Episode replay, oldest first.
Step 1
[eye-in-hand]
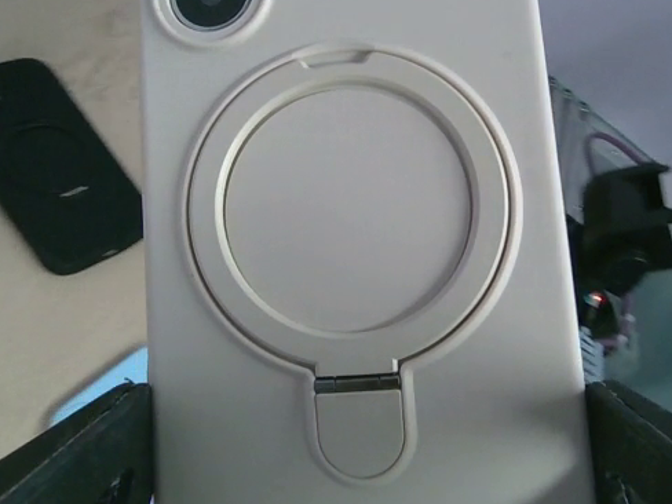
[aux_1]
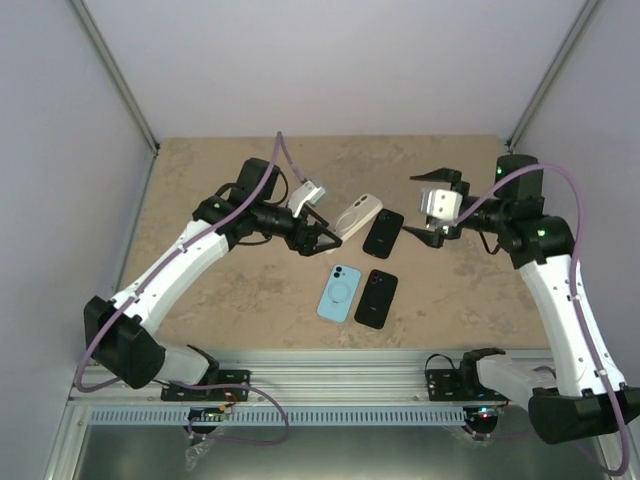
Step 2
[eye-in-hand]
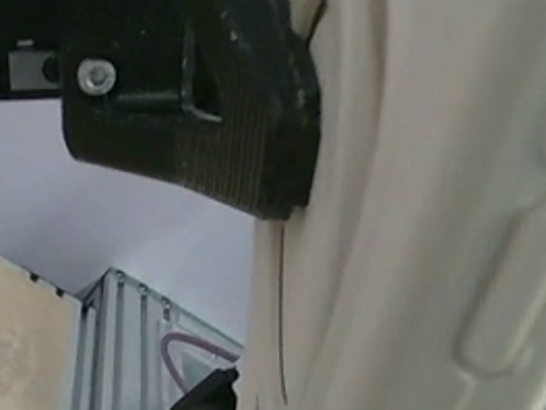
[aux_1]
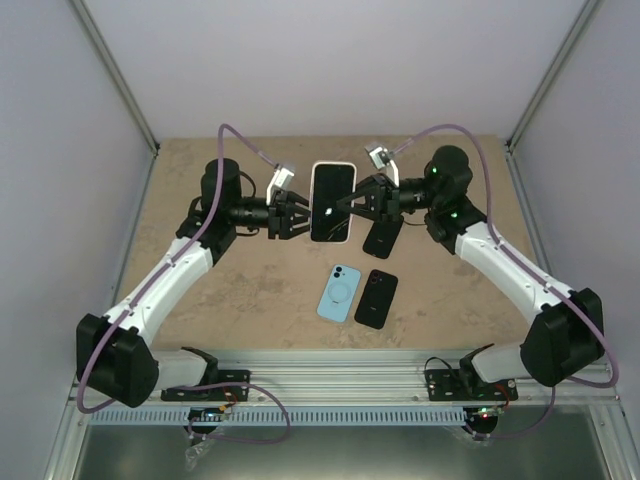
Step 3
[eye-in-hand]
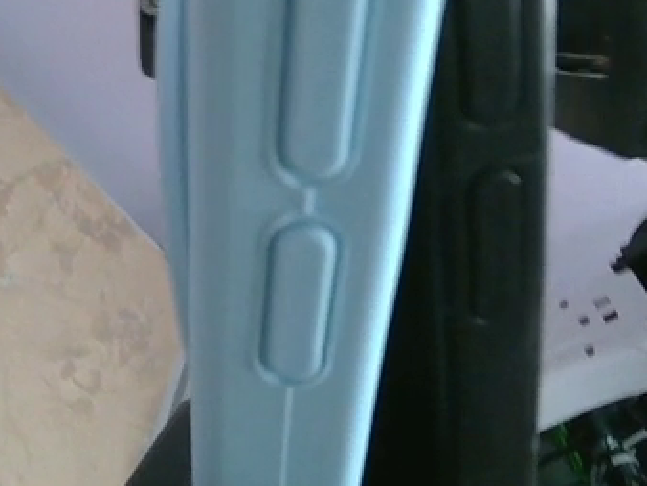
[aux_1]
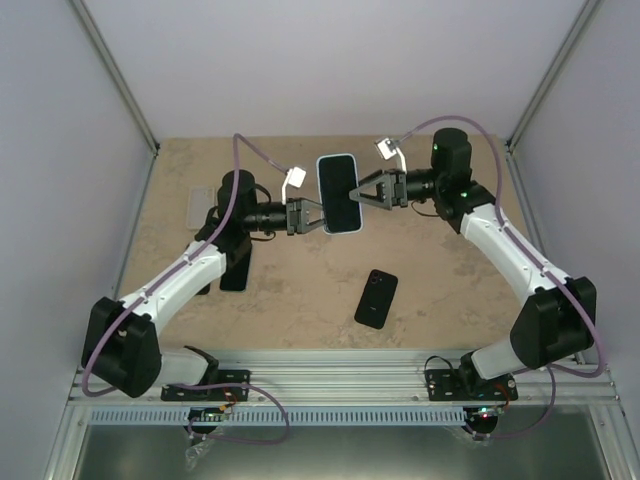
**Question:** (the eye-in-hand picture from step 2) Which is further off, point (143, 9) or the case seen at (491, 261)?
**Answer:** point (143, 9)

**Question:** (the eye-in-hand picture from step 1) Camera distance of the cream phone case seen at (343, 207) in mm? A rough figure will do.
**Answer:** 92

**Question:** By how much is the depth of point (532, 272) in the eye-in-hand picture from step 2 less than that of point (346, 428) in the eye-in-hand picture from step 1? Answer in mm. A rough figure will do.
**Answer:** 38

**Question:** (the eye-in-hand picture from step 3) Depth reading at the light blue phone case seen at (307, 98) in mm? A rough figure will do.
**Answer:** 41

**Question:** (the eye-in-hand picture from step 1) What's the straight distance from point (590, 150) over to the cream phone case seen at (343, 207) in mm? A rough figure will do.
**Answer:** 684

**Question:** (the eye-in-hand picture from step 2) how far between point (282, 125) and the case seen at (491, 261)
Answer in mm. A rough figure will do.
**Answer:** 40

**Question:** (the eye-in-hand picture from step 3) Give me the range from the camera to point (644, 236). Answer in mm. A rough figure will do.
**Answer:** 441

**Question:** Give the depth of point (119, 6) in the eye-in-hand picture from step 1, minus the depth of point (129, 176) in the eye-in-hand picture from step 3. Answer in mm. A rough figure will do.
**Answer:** -317

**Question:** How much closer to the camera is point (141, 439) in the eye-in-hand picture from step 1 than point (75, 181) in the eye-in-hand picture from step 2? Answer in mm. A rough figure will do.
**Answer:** 682

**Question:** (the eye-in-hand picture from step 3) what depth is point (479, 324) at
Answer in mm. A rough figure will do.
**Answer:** 63

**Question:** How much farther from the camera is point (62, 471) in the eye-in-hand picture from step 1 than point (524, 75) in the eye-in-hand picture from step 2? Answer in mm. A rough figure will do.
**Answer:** 22

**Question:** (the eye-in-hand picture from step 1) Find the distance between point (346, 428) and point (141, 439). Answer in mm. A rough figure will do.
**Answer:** 34

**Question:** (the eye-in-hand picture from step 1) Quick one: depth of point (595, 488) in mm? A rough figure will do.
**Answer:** 85

